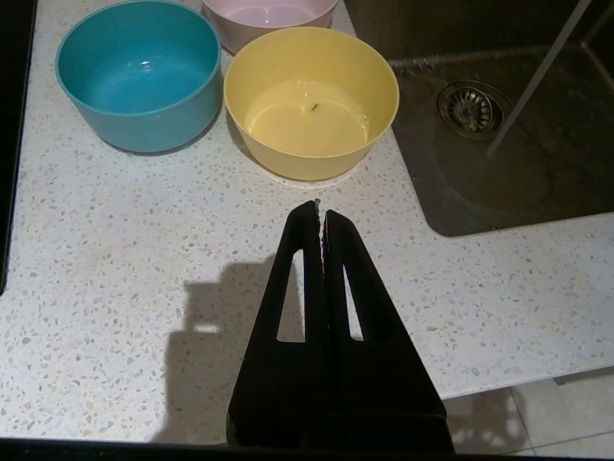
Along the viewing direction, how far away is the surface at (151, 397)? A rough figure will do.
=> roughly 9 in
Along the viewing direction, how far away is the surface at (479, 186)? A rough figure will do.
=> roughly 13 in
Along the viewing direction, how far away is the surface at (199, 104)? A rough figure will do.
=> roughly 11 in
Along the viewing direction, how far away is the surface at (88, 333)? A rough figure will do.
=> roughly 10 in
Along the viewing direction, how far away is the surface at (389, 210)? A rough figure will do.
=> roughly 12 in
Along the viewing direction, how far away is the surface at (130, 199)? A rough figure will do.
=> roughly 12 in
